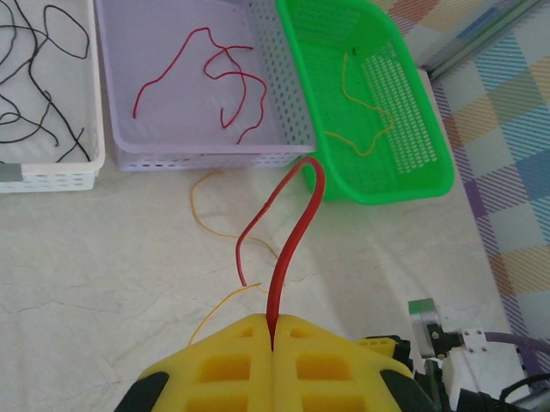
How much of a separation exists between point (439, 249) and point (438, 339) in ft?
1.251

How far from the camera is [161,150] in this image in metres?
0.345

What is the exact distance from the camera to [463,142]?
2.633 ft

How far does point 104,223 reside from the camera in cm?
37.3

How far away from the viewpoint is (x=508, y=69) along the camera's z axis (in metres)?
0.718

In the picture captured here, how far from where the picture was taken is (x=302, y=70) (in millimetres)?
455

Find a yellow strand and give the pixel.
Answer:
[196,215]

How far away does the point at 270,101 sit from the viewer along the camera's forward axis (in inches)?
20.99

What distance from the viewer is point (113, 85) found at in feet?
1.405

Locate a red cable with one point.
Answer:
(290, 240)

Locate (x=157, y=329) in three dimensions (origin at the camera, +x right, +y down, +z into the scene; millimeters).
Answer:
(-121, 132, 362)

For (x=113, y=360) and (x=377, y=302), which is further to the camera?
(x=377, y=302)

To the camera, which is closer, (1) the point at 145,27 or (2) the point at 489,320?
(1) the point at 145,27

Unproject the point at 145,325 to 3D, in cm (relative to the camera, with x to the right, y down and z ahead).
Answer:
(-13.3, 12.7, 35.8)

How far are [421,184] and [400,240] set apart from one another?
0.331 feet

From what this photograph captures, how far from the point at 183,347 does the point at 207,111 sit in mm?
312

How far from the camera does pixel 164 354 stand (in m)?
0.357

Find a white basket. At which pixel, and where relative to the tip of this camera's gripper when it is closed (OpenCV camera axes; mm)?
[51, 177], offset (-206, -63, 222)

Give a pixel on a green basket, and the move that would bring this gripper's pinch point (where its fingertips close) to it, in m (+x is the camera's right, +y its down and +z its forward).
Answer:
(387, 184), offset (0.208, -0.076, 0.508)

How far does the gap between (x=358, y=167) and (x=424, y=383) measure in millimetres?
356

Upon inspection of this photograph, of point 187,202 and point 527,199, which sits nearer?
point 187,202
